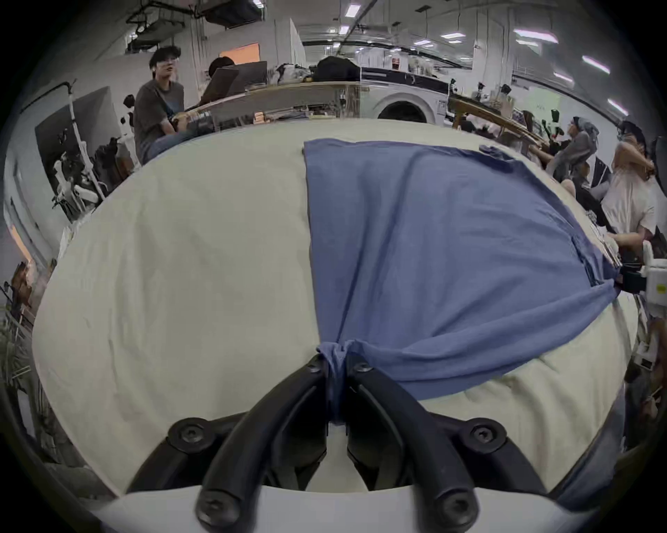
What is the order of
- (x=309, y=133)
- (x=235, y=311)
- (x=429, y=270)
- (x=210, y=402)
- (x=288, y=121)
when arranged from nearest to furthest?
(x=210, y=402) < (x=235, y=311) < (x=429, y=270) < (x=309, y=133) < (x=288, y=121)

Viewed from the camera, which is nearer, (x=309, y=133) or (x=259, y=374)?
(x=259, y=374)

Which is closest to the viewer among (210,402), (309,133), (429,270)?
(210,402)

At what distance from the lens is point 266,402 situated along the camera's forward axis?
63 millimetres

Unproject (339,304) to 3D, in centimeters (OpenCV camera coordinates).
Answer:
(0.4, 2.6, 13.9)

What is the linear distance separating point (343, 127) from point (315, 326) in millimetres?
596

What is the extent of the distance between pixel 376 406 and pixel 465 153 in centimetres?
50.5

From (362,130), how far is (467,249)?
0.493 meters

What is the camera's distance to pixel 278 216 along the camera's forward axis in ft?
0.651

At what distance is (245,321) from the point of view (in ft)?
0.413

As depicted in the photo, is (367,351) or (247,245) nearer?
(367,351)

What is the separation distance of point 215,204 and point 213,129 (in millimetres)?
1180

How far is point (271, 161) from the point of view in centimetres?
30.3

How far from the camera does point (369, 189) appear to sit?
222 millimetres

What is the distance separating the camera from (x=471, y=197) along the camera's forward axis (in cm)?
22.5

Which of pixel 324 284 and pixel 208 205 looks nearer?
pixel 324 284

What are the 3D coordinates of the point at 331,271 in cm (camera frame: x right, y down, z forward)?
(-0.2, 0.3, 15.5)

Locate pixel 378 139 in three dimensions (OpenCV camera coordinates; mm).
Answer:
(105, -304, 401)

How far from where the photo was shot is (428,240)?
175 millimetres

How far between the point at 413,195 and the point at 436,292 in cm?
13.5

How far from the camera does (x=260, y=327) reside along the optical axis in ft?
0.406

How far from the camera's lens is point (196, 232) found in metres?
0.187

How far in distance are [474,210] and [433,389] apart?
0.716ft
